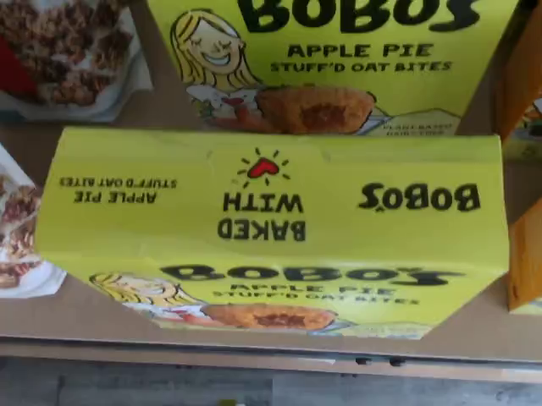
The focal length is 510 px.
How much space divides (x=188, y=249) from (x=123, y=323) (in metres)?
0.171

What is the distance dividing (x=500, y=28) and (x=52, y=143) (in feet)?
0.941

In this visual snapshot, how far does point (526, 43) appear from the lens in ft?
0.921

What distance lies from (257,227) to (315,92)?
0.417 feet

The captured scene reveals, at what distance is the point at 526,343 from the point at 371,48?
0.188 metres

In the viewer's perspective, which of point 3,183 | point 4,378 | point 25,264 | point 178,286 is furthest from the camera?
point 4,378

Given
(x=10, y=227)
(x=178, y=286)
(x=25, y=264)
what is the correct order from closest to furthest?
(x=178, y=286), (x=10, y=227), (x=25, y=264)

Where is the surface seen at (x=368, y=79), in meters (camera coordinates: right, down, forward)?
(0.045, -0.066, 0.255)

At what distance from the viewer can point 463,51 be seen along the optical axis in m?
0.232

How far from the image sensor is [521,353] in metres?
0.290

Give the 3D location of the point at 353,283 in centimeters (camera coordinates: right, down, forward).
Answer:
(2.8, 2.7, 19.1)

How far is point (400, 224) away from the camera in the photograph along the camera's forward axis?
161mm

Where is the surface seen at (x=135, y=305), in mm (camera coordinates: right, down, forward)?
(-68, 45, 245)

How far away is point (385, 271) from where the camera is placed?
0.171 m

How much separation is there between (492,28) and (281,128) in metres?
0.130

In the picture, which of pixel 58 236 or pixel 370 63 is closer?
pixel 58 236

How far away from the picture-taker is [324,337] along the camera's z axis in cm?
29.6

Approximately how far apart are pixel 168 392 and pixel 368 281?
3.007ft

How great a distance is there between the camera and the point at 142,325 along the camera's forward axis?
0.313m

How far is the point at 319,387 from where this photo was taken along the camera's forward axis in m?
0.983

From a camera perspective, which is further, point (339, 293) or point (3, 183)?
point (3, 183)

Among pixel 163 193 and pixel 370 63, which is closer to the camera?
pixel 163 193

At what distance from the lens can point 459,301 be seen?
0.664 ft
